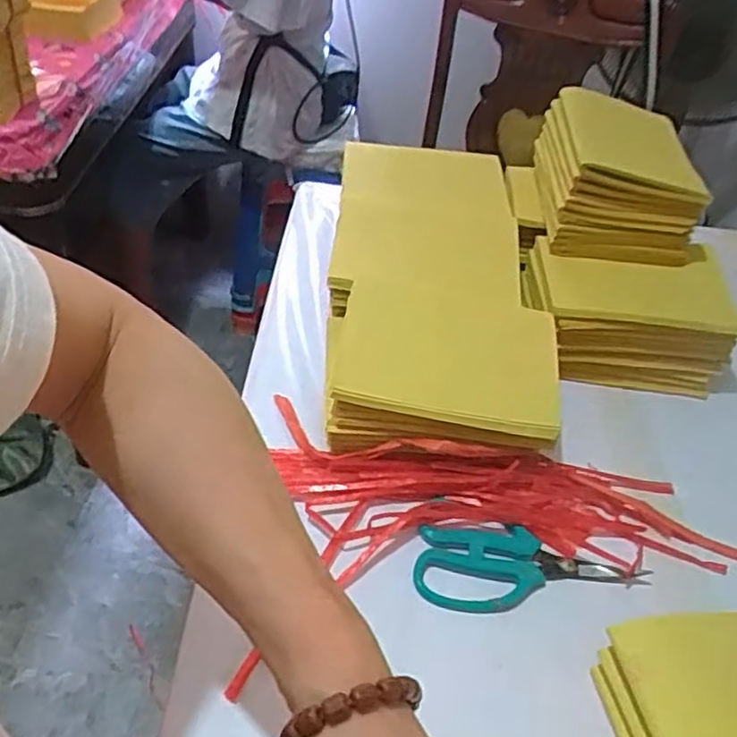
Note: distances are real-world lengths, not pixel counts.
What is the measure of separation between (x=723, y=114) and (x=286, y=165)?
1.030m

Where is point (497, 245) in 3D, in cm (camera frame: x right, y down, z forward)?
(11.2, -10.7, 59.9)

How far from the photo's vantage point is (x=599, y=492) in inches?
19.77

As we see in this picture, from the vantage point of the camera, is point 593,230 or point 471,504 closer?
point 471,504

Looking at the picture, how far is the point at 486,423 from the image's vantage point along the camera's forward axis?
0.476 meters

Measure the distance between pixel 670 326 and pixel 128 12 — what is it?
4.915 feet

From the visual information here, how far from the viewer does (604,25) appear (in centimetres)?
130.5

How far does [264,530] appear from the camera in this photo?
0.873ft

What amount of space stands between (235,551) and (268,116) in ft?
4.825

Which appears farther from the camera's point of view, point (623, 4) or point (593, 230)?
point (623, 4)

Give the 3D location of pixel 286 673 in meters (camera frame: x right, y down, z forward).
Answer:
(-0.028, 0.106, 0.240)

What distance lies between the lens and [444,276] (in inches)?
23.58

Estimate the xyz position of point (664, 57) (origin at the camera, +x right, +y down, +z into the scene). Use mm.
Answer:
(590, -621, 1377)

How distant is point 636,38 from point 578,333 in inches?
39.47

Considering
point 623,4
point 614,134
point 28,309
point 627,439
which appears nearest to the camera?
point 28,309

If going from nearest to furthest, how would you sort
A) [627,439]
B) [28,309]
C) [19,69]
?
[28,309], [627,439], [19,69]

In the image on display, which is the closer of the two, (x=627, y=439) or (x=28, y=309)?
(x=28, y=309)

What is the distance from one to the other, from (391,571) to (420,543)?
0.092ft

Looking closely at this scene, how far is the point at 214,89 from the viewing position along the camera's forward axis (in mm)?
1548

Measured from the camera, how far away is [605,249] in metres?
0.618

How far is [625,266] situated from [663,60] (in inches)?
39.35

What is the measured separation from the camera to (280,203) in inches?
74.62

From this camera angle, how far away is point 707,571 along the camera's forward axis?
478 millimetres
